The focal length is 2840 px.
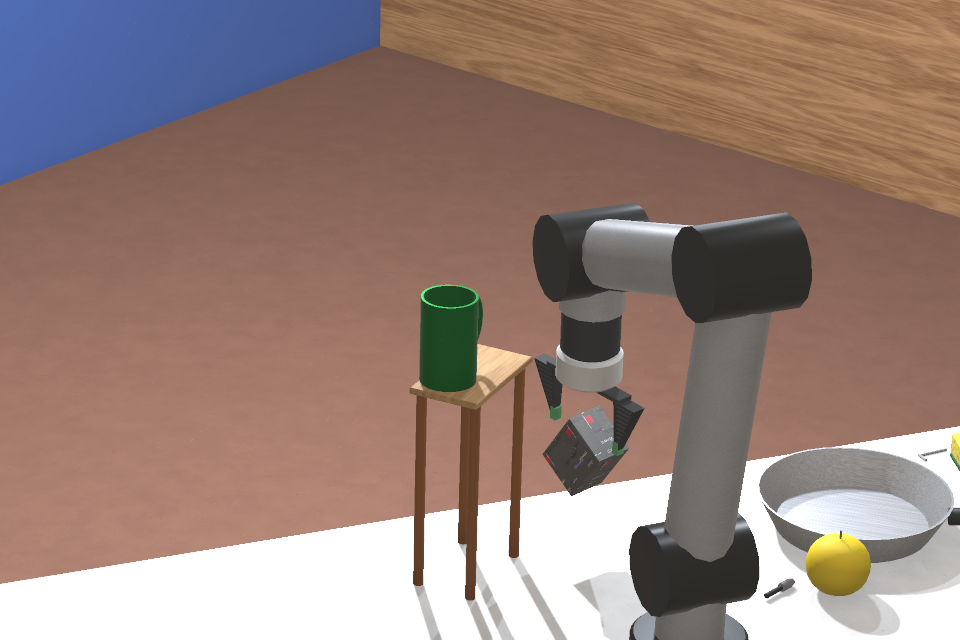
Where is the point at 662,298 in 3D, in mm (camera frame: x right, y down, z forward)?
(393, -46, 6108)

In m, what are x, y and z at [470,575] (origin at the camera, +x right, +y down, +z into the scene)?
(-0.011, 0.295, 3.271)

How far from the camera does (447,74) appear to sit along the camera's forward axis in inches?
290.18

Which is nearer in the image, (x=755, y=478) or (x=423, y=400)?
(x=423, y=400)

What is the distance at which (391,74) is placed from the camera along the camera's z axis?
24.146 ft

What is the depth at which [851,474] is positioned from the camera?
356.0 centimetres

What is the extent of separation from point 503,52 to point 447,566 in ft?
13.330

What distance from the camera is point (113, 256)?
245.61 inches

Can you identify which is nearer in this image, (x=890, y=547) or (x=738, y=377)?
(x=738, y=377)

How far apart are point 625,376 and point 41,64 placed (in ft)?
5.625

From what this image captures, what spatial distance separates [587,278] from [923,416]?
8.378 ft

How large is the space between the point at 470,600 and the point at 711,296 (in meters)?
0.597

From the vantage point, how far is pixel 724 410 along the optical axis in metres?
2.969

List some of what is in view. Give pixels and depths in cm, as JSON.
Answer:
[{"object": "mug", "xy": [449, 337], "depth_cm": 316.5}, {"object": "box", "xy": [583, 451], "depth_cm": 332.6}]

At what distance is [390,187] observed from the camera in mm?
6648

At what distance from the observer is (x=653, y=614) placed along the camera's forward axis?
3112 millimetres

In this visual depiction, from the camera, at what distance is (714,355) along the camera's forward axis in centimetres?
293.7

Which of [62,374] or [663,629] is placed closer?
[663,629]
